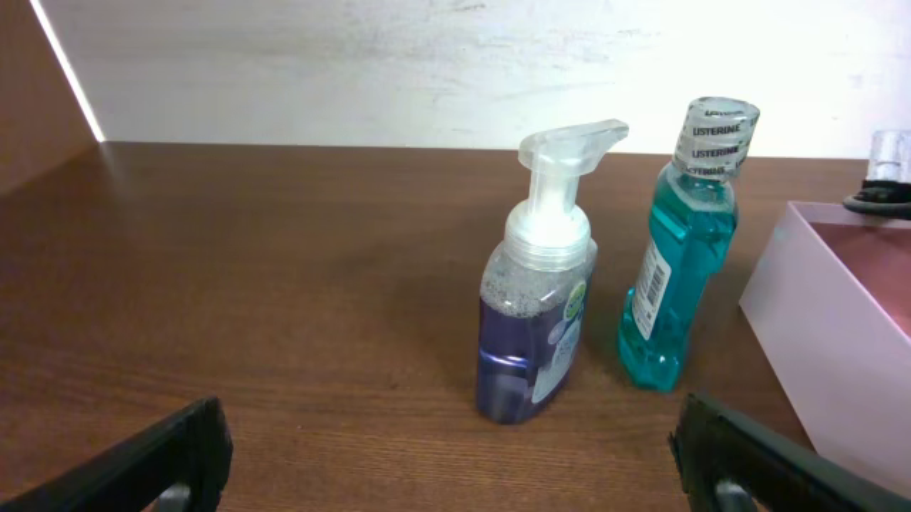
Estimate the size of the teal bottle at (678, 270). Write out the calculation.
True size ≈ 17.2 cm
Edge pixels: (647, 387), (725, 99)
Apparent size = √((725 - 647)² + (387 - 99)²) = 298 px
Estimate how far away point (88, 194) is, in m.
0.527
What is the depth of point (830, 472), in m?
0.063
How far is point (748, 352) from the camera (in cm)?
31.7
